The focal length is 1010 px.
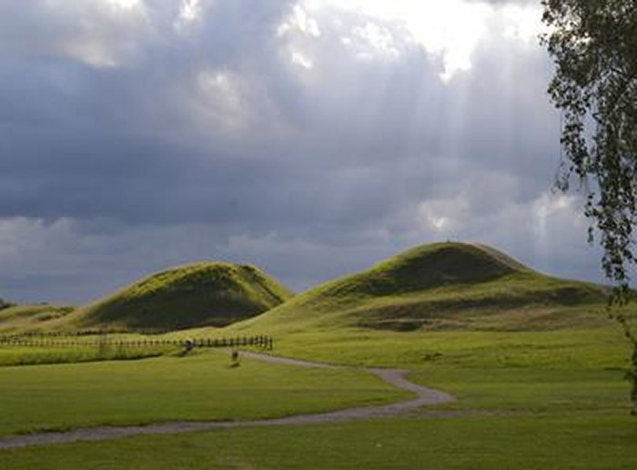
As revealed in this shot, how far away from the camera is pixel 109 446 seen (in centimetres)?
3928

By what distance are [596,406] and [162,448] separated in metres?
28.5

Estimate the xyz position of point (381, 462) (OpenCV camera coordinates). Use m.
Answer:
(2.17, 7.80, 34.72)

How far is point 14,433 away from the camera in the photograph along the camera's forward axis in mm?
44344

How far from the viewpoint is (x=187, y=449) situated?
38.7 m

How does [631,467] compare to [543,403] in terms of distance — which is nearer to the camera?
[631,467]

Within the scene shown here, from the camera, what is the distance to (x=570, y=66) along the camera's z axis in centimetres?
3878

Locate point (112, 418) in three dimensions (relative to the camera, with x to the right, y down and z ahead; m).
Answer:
(-10.34, 9.20, 50.69)

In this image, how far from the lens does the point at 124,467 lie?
3356 centimetres

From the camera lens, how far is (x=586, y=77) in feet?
125

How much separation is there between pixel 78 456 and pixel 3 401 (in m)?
26.9

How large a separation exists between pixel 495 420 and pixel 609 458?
46.4ft

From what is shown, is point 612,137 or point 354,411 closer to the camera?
point 612,137

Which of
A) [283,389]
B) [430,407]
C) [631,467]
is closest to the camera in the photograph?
[631,467]

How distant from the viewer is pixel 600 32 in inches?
1473

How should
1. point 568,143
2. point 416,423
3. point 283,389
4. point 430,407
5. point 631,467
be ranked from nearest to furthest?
1. point 631,467
2. point 568,143
3. point 416,423
4. point 430,407
5. point 283,389

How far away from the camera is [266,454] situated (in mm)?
36438

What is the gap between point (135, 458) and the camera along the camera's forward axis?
3600 cm

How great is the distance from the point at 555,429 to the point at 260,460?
51.2ft

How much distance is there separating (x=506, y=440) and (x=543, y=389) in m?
33.4

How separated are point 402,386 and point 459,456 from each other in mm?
43180

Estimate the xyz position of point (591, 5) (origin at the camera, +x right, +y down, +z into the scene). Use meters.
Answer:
(10.08, -8.46, 37.34)

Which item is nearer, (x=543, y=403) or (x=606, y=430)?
(x=606, y=430)
